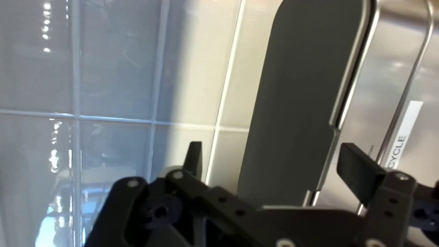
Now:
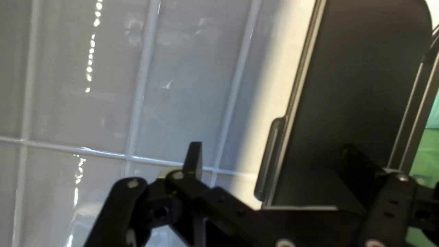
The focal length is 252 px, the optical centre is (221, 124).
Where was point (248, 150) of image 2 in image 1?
[179, 103]
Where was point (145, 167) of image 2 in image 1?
[93, 124]
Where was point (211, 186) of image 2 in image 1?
[152, 134]
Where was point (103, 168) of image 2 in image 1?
[56, 127]
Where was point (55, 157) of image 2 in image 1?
[12, 120]
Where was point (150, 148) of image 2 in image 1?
[95, 108]
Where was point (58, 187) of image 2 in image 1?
[21, 145]
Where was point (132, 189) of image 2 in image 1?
on the gripper
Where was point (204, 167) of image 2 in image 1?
[144, 120]
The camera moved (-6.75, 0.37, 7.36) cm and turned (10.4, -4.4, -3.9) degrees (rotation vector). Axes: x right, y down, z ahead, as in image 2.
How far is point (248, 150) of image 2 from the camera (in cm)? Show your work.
In image 1: (179, 103)
Lens distortion: small
Corrected for the turn = (179, 103) rotated by (-10.4, 4.4, 3.9) degrees = (199, 147)
Parallax in x = 199 - 248 = -49 px
Pixels from centre = 199 - 221 = -22 px
Depth = (focal length · move right - pixels from centre · move ahead) / parallax = (252 · (-6.75) - (-22) · 7.36) / (-49) = (-1701 - (-161.92)) / (-49) = -1539.08 / (-49) = 31.4 cm
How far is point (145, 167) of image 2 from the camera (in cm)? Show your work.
In image 1: (93, 124)
Lens distortion: small
Corrected for the turn = (93, 124) rotated by (-10.4, 4.4, 3.9) degrees = (114, 161)
Parallax in x = 114 - 145 = -31 px
Pixels from centre = 114 - 221 = -107 px
Depth = (focal length · move right - pixels from centre · move ahead) / parallax = (252 · (-6.75) - (-107) · 7.36) / (-31) = (-1701 - (-787.52)) / (-31) = -913.48 / (-31) = 29.5 cm
